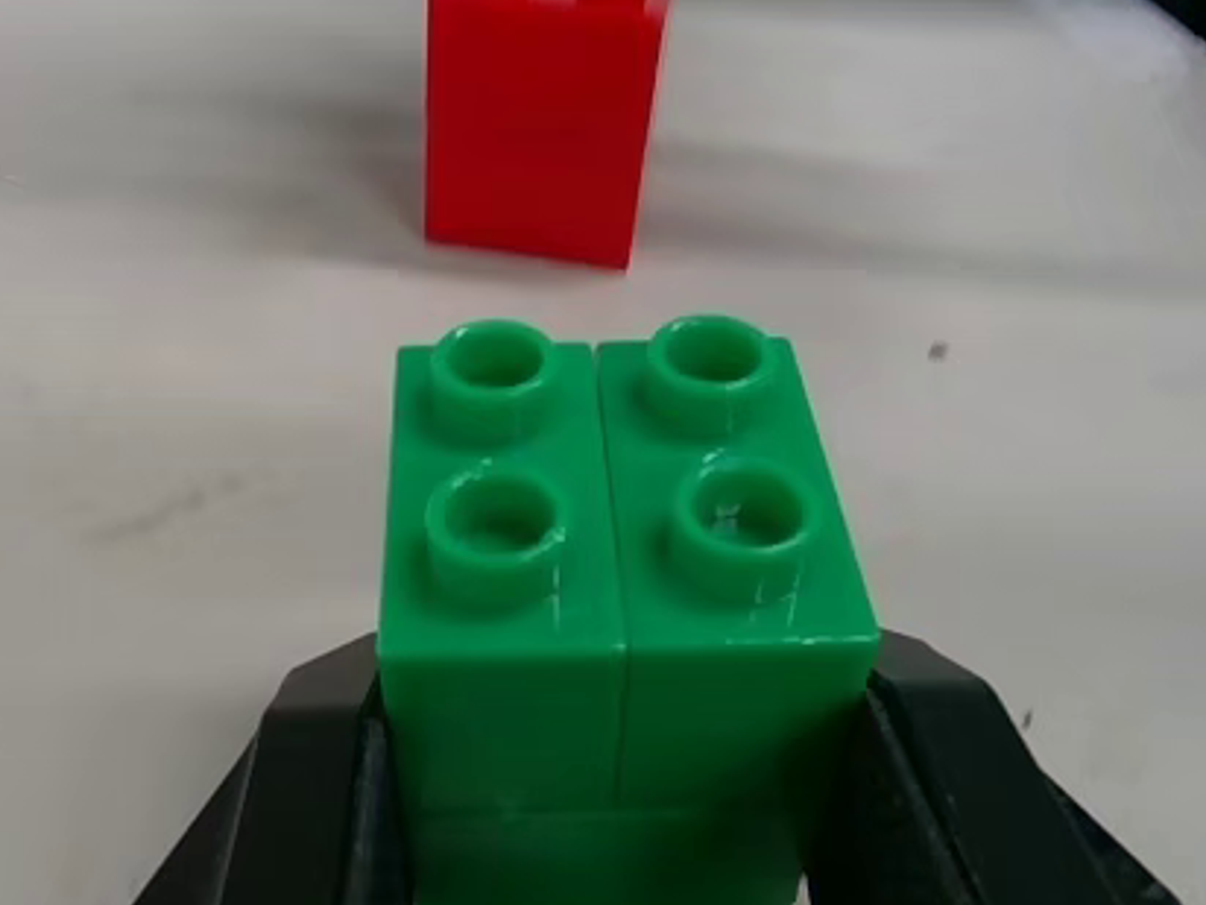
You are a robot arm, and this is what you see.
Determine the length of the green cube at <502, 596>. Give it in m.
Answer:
Estimated 0.039 m.
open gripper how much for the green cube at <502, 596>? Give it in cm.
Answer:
The green cube at <502, 596>: about 1.6 cm.
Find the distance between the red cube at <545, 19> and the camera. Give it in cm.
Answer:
The camera is 15.6 cm from the red cube at <545, 19>.
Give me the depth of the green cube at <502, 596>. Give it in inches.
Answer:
Close to 3.0 in.
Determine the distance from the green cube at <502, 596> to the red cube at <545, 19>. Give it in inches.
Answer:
Just about 4.4 in.
